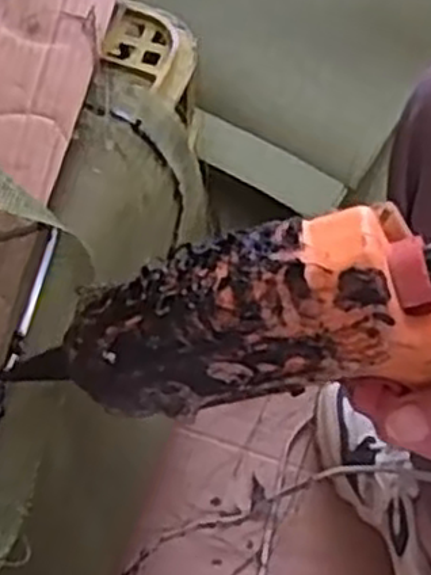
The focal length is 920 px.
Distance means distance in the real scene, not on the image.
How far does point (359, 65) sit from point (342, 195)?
0.14m

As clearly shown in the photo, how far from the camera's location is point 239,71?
87.0 centimetres

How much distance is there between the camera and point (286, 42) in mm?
887

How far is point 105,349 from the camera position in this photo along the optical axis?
0.907ft

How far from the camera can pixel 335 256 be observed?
0.25m

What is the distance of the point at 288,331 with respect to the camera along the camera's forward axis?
0.26m

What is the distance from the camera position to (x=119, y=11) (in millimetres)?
621

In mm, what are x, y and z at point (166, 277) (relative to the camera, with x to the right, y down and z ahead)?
(-15, -3, 276)

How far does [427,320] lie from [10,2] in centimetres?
40.7

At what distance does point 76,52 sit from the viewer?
55.5cm

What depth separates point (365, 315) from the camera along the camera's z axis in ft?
0.83

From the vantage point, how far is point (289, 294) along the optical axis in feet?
0.84

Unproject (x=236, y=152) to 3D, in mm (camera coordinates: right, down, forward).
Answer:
(19, -126, 856)

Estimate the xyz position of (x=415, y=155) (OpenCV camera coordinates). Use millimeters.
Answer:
(91, -60, 423)
